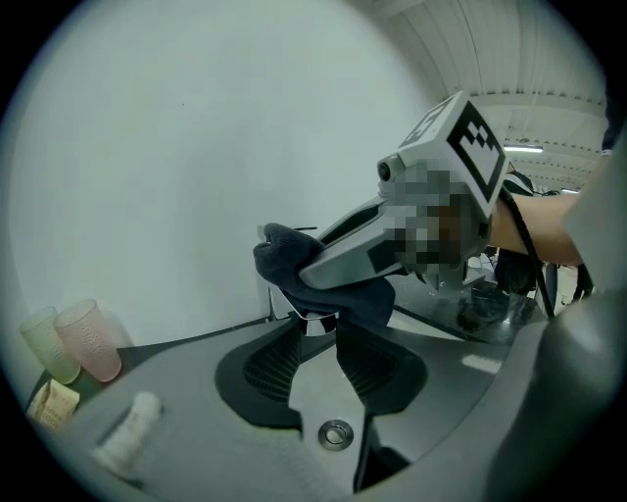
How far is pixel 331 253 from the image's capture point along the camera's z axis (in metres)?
0.10

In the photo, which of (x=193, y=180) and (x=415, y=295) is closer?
(x=193, y=180)

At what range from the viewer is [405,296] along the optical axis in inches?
11.78

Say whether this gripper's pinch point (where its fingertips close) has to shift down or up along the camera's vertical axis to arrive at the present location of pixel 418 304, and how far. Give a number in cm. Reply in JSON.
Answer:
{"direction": "down", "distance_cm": 6.3}

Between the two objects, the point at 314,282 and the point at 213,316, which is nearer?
the point at 314,282

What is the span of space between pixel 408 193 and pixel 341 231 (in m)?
0.07

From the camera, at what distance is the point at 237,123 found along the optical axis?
0.603 ft

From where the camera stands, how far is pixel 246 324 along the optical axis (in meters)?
0.24

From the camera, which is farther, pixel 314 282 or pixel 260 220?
pixel 260 220

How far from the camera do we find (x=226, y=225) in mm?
210

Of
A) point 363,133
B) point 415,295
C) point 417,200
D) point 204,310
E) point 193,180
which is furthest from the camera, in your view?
point 363,133

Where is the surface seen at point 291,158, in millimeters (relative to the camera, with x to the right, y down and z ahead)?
(-45, -173, 253)

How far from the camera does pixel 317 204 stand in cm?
30.2

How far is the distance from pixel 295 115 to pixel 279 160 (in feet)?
0.38

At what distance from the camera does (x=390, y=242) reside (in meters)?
0.09

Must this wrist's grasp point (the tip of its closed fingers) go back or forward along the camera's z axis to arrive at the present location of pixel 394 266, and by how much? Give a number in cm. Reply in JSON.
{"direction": "back", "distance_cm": 2.0}

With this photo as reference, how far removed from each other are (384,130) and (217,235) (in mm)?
599

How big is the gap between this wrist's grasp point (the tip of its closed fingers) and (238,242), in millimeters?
186

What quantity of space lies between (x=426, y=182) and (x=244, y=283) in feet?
0.90

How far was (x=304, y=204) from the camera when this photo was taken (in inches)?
11.20

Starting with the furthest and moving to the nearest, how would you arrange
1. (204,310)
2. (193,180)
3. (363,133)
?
1. (363,133)
2. (204,310)
3. (193,180)

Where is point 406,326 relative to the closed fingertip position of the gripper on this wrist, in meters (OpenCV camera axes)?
(0.159, 0.089, 0.118)

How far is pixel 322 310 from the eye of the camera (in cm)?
11.2

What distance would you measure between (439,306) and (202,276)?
44.6cm

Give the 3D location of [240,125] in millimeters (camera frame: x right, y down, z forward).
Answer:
(-124, -208, 188)

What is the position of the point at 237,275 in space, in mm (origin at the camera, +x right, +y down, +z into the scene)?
(-130, 43, 230)

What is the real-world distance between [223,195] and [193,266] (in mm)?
118
